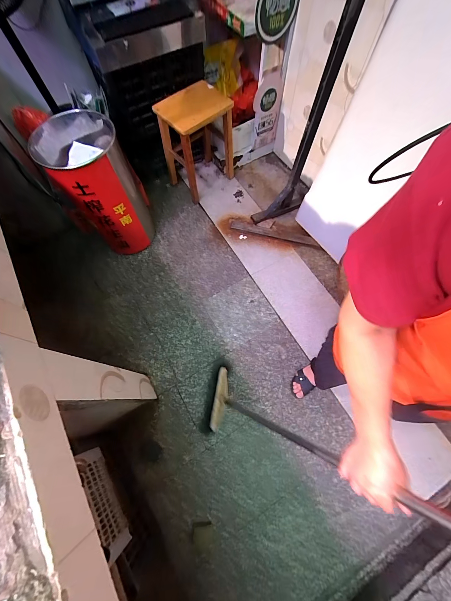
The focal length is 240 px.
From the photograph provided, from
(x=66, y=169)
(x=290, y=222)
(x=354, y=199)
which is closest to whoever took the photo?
(x=66, y=169)

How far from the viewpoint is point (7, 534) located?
0.303 metres

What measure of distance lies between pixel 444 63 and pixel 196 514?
1.774 meters

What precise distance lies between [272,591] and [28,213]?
1.771 meters

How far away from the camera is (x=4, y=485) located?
1.064 feet

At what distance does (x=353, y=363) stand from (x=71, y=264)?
1.301 meters

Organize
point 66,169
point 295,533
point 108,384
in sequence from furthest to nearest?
point 295,533 → point 66,169 → point 108,384

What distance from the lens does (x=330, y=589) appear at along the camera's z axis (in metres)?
0.852

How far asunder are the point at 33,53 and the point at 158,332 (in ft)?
3.808

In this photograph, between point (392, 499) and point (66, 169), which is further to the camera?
point (66, 169)

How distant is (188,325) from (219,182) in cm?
89.4

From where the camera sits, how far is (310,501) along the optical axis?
0.950m

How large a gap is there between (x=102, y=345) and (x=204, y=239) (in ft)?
2.489

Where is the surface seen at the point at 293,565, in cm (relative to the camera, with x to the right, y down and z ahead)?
(24.4, 96.0, 87.6)

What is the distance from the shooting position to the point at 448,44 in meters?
0.726

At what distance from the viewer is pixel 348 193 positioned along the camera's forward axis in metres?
1.074

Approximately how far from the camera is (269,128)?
132.2 centimetres

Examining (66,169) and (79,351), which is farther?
(79,351)

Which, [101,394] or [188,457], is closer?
[101,394]

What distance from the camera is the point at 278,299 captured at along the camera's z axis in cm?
125.0

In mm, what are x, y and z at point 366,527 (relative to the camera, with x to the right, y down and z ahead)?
(527, 852, 908)

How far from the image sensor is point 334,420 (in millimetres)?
1046

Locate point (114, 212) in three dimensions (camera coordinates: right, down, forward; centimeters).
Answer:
(-47.5, -37.7, 103.5)
